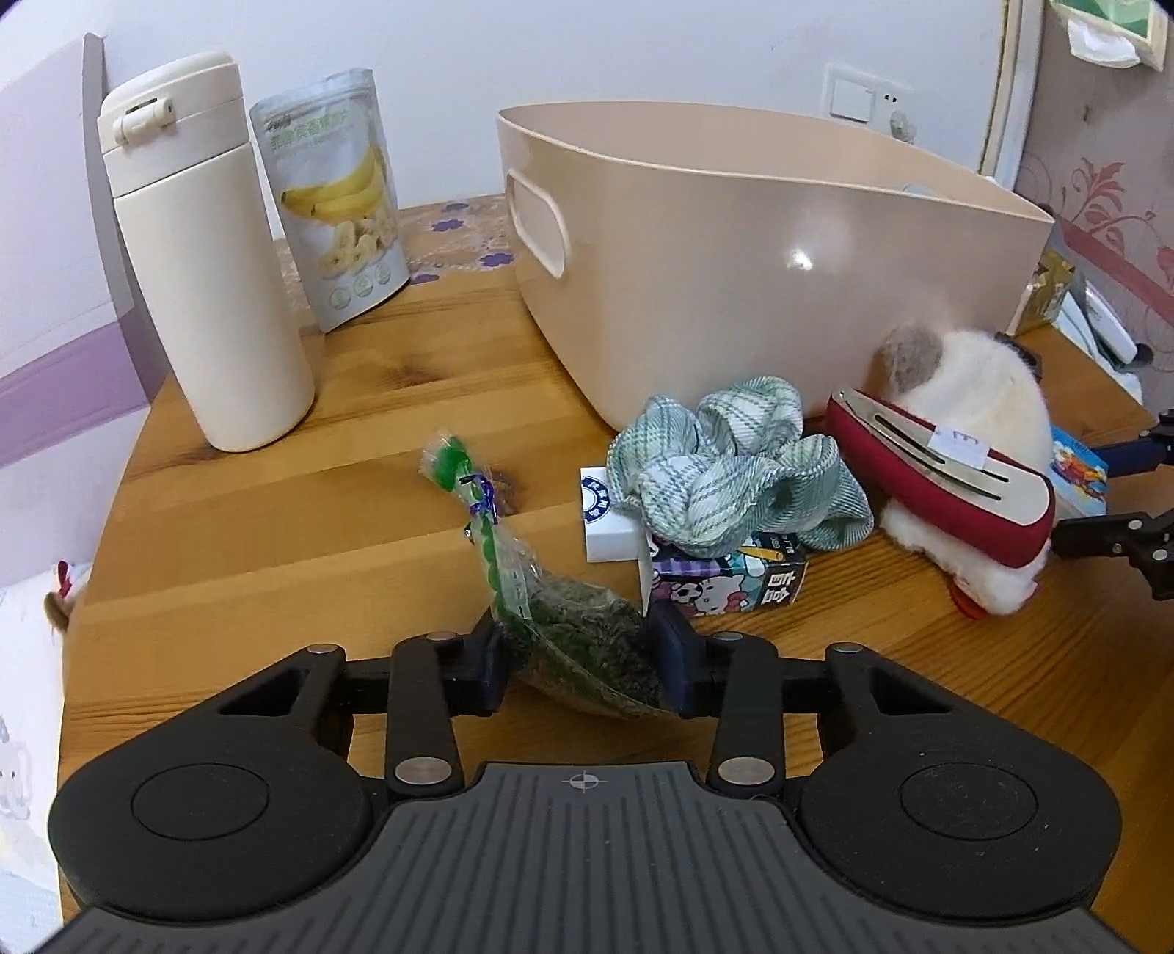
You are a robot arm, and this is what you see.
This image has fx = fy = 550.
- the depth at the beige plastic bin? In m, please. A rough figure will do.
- 0.15 m
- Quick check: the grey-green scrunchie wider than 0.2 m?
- no
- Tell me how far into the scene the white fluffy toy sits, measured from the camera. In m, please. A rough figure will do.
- 0.20 m
